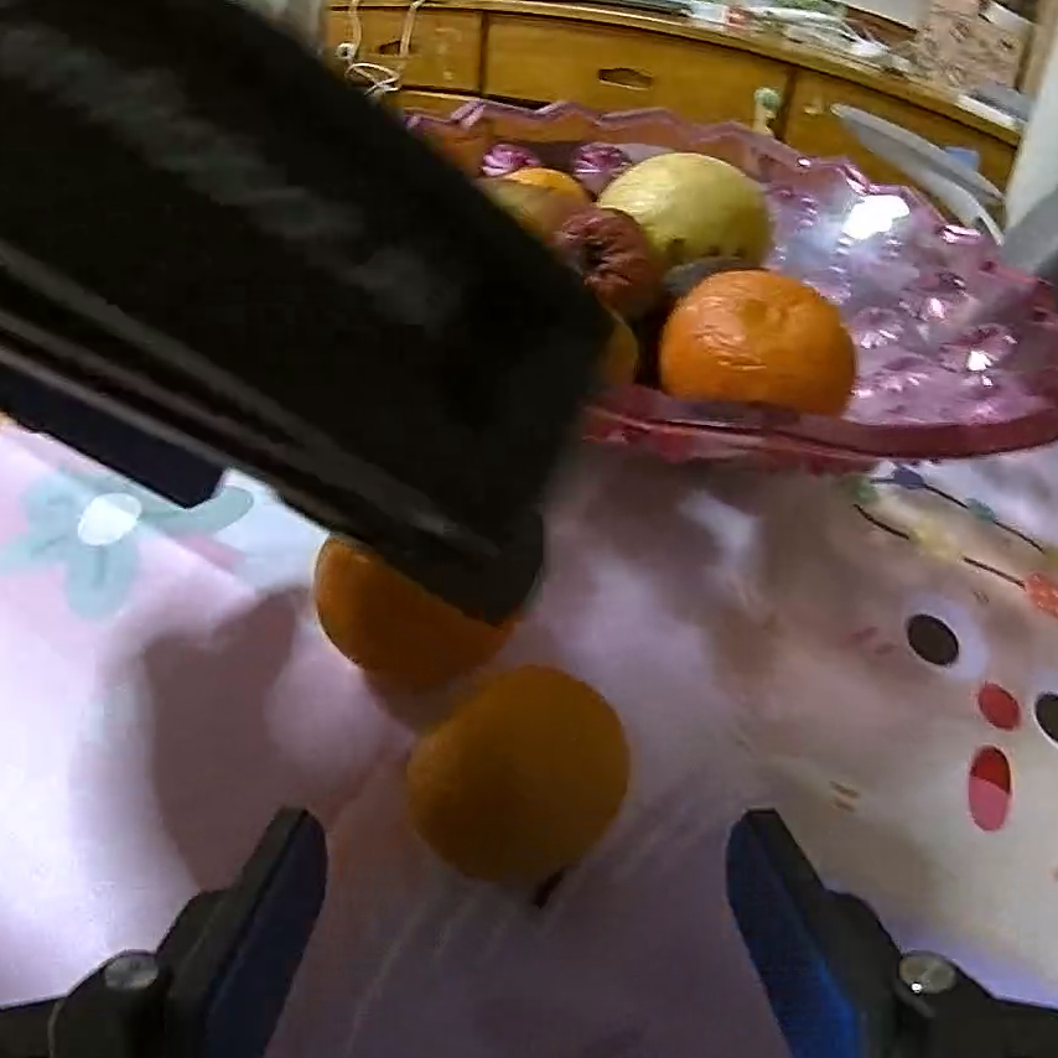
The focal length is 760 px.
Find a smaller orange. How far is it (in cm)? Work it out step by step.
Location: (409, 638)
Endpoints: (313, 589), (481, 663)
Size in pixels = √((481 - 313)² + (663 - 589)²) = 184 px
True size ≈ 3.8 cm
Distance from the camera = focal length × true size / size in pixels = 760 × 3.8 / 184 = 15.7 cm
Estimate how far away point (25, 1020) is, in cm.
6.4
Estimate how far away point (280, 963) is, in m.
0.090
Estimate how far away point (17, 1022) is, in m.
0.063
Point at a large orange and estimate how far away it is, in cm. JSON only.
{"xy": [746, 337], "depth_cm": 15.0}
